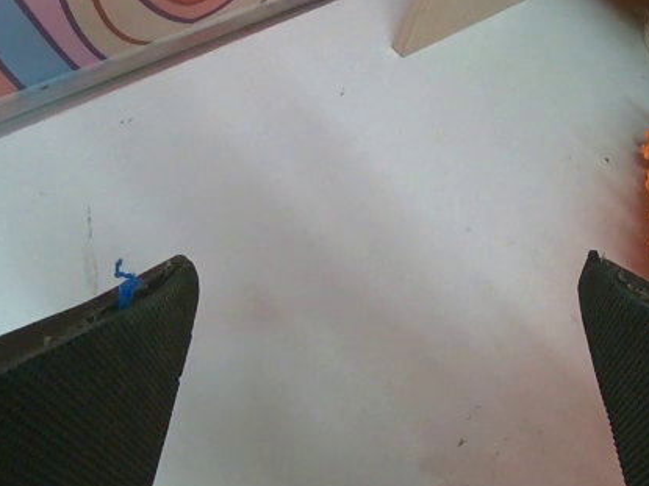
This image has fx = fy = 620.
Between the spot at pixel (202,150) and the spot at pixel (210,471), the one closer to the camera is the spot at pixel (210,471).
The scene depth at the spot at pixel (371,236) is thirty-one centimetres.
The spot at pixel (548,264) lies at roughly thirty-three centimetres from the camera.
The spot at pixel (316,97) lies at roughly thirty-five centimetres from the camera.
The depth of the spot at pixel (566,199) is thirty-six centimetres.
The real-world distance between the spot at pixel (316,97) and the spot at pixel (566,199) is approximately sixteen centimetres.
The scene depth at the spot at pixel (393,71) is thirty-eight centimetres.
